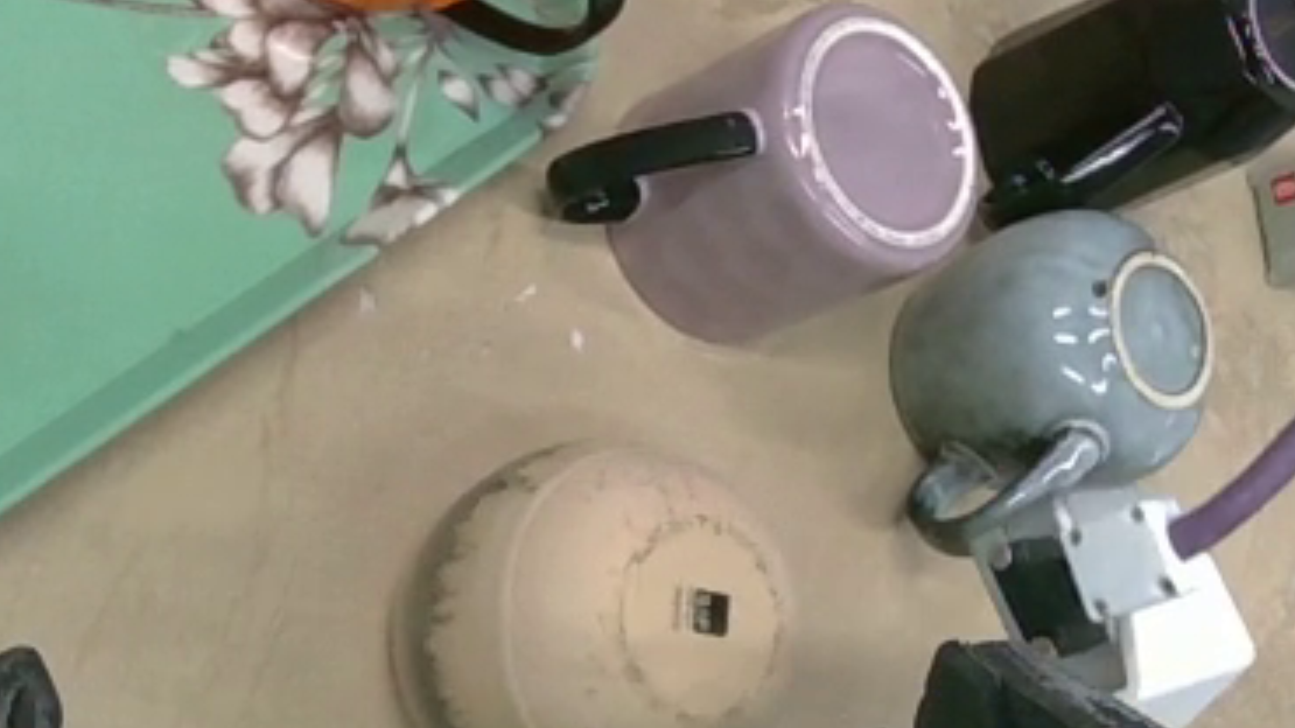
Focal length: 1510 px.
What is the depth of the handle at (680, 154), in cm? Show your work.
Physical size ≈ 6.5 cm
Edge pixels: (549, 204), (756, 126)
Size in the image = √((756 − 549)² + (204 − 126)²) = 221 px
Distance from the camera = focal length × physical size / size in the image = 1510 × 6.5 / 221 = 44.4 cm
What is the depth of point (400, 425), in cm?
43.2
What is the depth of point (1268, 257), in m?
0.688
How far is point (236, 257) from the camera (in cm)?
40.7
